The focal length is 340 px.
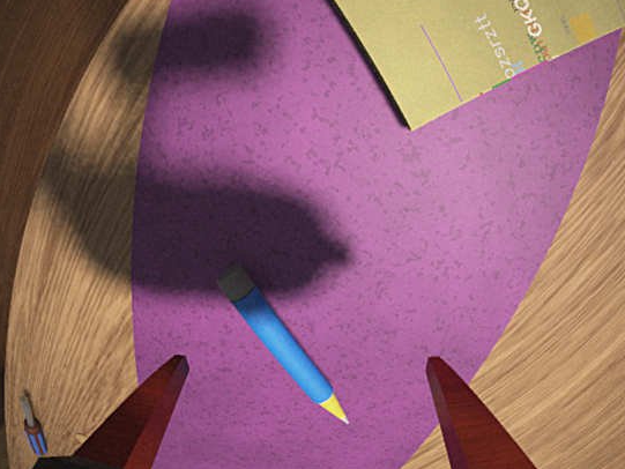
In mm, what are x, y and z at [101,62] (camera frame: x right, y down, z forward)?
(-103, -81, 129)

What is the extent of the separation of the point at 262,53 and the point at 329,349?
149 millimetres

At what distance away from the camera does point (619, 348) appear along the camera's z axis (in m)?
0.177

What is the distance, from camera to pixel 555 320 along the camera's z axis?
0.168 m

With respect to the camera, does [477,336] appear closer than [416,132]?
No

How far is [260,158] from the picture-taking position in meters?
0.143

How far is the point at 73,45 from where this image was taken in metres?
0.673

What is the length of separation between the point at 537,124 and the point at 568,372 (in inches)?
7.14

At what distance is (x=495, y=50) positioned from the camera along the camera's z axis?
4.32 inches

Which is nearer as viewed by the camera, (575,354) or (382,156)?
(382,156)

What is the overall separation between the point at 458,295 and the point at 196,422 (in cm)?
19.9

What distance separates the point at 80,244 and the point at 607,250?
0.306 metres

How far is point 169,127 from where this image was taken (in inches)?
5.49

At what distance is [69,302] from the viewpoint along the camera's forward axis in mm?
184

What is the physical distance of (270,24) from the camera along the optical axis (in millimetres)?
121

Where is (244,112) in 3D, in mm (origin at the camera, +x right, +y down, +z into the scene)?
(-29, -51, 136)

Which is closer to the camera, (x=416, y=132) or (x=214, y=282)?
(x=416, y=132)
